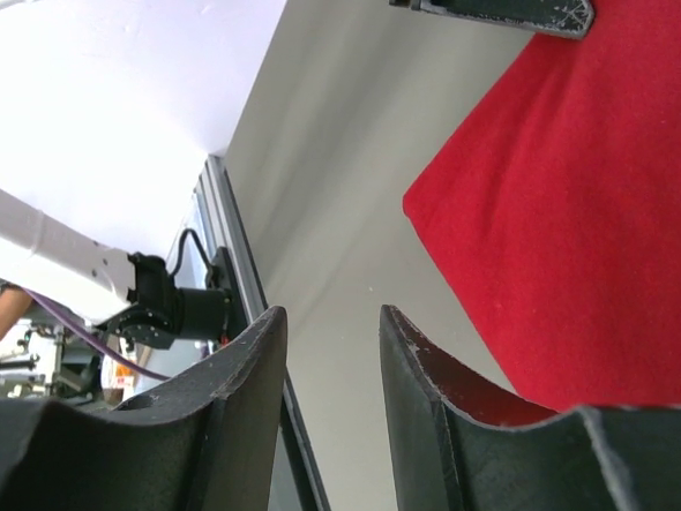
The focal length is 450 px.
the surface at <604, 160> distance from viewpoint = 20.1 cm
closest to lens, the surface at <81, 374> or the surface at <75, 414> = the surface at <75, 414>
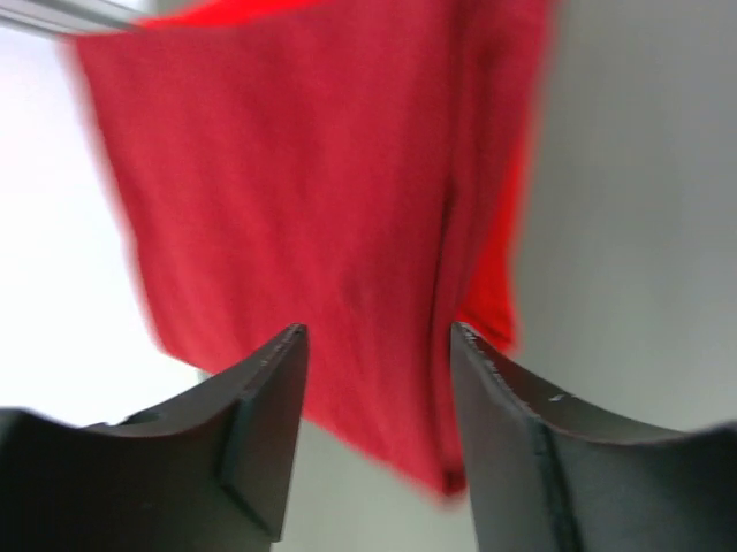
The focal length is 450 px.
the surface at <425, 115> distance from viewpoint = 16.5 cm
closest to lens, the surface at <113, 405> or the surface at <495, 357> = the surface at <495, 357>
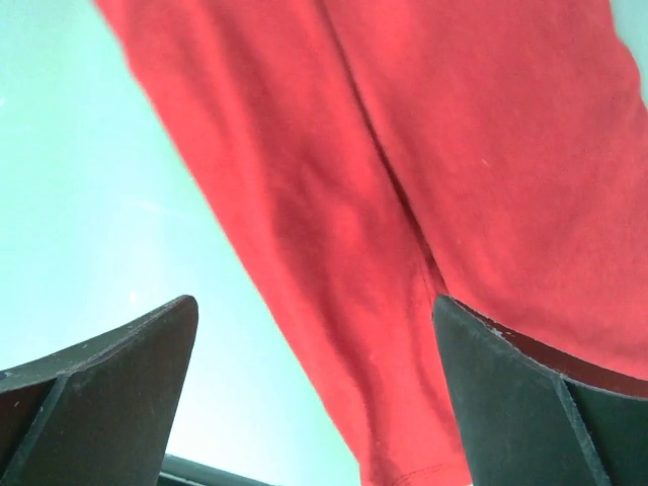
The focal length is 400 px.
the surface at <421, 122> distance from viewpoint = 21.0 cm
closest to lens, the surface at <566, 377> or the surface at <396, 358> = the surface at <566, 377>
